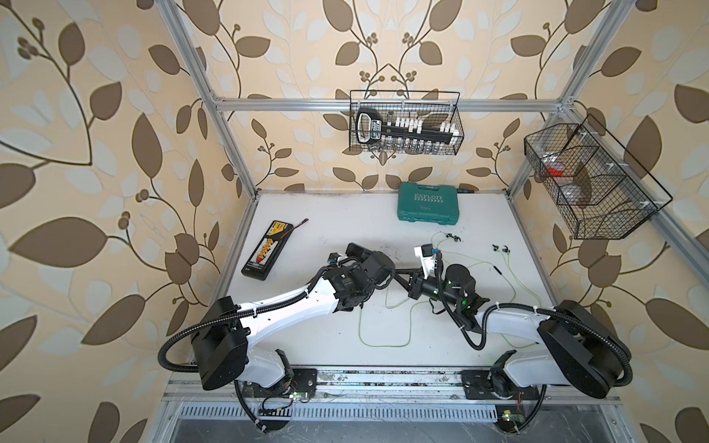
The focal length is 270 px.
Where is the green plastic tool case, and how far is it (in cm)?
(440, 205), 112.7 cm
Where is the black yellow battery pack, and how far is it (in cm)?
(260, 263), 95.9 cm
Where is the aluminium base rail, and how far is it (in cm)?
(477, 393), 73.7 cm
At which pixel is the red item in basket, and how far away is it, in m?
(556, 169), 0.822 m
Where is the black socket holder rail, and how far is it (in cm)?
(398, 133), 85.2 cm
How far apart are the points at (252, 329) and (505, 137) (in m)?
1.075
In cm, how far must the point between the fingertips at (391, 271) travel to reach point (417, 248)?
11.6
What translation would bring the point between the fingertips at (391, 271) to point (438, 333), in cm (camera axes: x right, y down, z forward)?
14.9, 19.8, 3.8
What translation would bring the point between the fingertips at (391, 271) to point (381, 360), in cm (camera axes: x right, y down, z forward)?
-3.0, 25.9, -1.1
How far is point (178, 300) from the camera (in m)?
0.800
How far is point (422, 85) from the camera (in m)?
0.900
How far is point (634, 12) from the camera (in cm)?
71.3
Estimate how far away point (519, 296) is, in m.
0.926
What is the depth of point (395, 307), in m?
0.899
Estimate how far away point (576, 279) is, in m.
0.895
